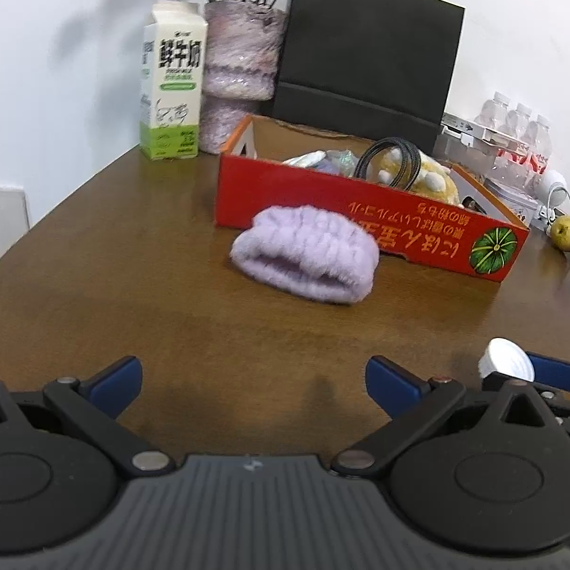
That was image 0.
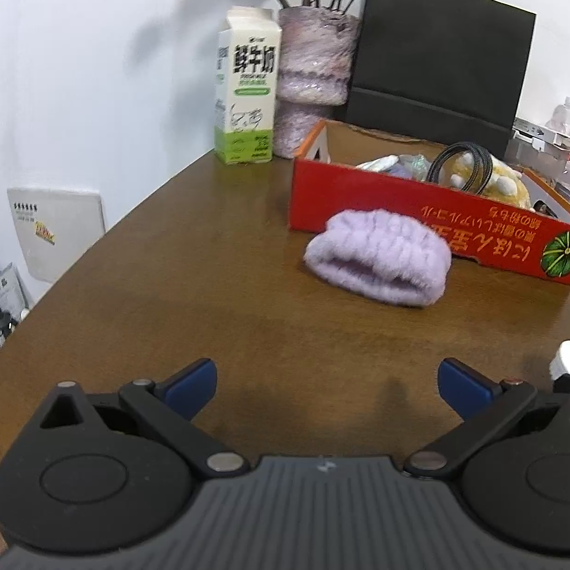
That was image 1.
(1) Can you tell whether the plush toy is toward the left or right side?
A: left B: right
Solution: B: right
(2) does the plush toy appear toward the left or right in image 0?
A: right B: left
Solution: A: right
